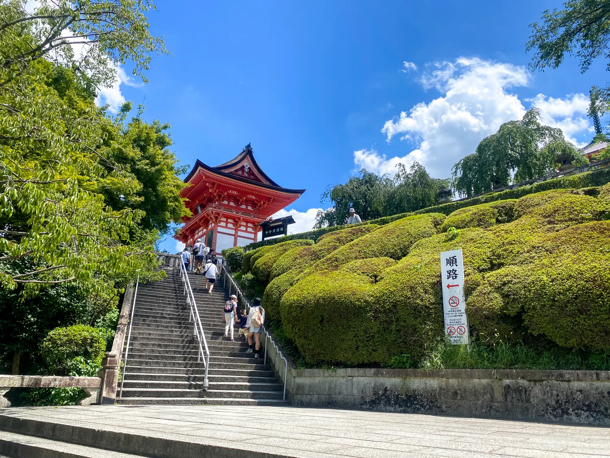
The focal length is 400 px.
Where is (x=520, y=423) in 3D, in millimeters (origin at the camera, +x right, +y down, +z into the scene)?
(2827, 2547, 5258)

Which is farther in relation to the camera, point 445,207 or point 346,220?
point 346,220

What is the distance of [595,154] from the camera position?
1003 inches

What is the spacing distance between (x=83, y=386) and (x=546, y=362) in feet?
25.2

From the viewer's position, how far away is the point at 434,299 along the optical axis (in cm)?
737

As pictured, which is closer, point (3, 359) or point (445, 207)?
point (3, 359)

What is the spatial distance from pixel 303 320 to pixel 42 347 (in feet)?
17.5

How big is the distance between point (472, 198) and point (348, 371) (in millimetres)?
8318

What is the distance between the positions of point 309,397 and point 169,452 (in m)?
5.58

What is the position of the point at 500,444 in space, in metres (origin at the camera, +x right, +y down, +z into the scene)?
(1.55, 1.71, 3.17)

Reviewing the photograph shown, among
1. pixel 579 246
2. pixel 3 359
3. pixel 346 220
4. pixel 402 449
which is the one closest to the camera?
pixel 402 449

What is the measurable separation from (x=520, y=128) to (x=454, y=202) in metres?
8.81

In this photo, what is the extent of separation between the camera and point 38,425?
4.68m

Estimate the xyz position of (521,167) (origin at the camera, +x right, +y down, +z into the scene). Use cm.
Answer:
(1046, -299, 1938)

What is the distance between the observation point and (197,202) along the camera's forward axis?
30.5 m

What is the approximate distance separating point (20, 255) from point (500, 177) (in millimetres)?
20129

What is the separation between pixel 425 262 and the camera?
833cm

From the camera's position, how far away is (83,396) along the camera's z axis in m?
7.36

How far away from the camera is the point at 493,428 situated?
4.45 m

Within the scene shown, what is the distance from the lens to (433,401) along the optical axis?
264 inches

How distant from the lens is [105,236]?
5.96 m

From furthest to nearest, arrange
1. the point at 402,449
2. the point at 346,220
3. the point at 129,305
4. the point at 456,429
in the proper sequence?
the point at 346,220 > the point at 129,305 > the point at 456,429 > the point at 402,449

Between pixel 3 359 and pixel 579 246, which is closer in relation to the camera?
pixel 579 246
